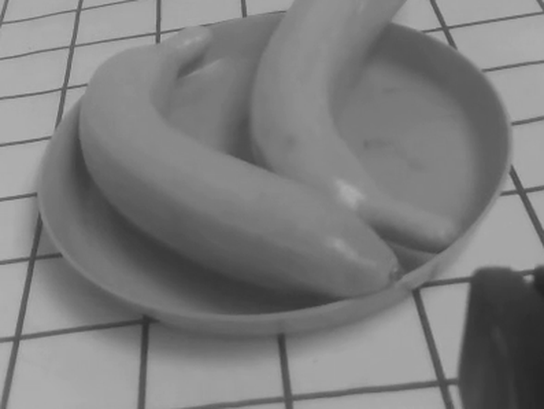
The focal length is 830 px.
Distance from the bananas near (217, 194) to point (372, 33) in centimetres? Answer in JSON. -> {"result_cm": 13.0}
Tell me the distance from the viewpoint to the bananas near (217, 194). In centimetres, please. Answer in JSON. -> {"result_cm": 27.6}
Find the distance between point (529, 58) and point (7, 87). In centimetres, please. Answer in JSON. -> {"result_cm": 25.6}
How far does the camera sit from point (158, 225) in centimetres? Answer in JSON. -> {"result_cm": 29.3}
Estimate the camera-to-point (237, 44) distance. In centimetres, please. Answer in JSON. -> {"result_cm": 40.6}
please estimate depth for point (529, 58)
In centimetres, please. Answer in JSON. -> {"result_cm": 38.3}
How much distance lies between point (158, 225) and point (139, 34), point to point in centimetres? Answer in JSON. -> {"result_cm": 18.4}
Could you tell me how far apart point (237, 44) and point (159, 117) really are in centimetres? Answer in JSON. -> {"result_cm": 9.9}
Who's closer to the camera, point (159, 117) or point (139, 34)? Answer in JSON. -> {"result": "point (159, 117)"}
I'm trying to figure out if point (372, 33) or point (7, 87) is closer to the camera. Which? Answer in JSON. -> {"result": "point (372, 33)"}
